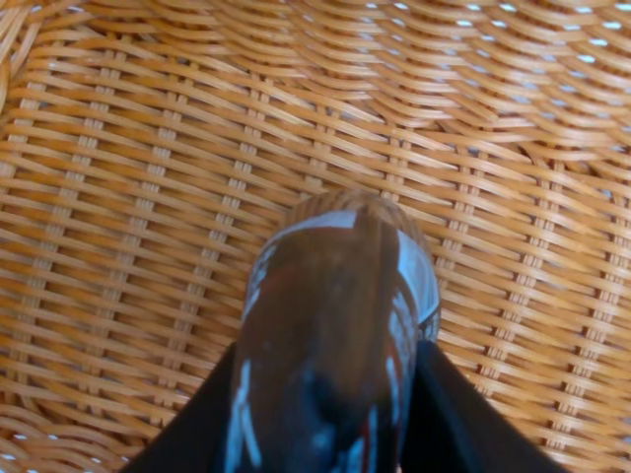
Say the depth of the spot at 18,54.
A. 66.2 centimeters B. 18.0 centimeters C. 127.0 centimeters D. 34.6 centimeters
B
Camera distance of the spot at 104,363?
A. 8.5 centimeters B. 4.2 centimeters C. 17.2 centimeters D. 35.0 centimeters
C
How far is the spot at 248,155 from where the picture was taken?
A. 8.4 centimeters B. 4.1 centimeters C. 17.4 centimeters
C
